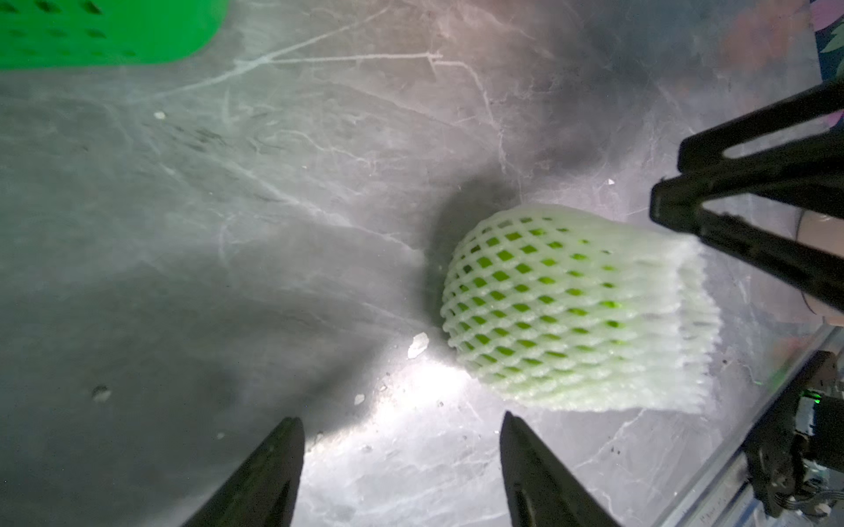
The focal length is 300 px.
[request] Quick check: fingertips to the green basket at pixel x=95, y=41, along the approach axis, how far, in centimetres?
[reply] The along-axis distance from the fingertips to the green basket at pixel x=95, y=41 works out to 4.9 centimetres.
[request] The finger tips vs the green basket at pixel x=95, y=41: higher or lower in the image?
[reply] The finger tips are lower in the image.
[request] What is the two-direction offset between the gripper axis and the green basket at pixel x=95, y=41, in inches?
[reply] The in-plane displacement from the gripper axis to the green basket at pixel x=95, y=41 amounts to 3.8 inches left and 4.1 inches up.
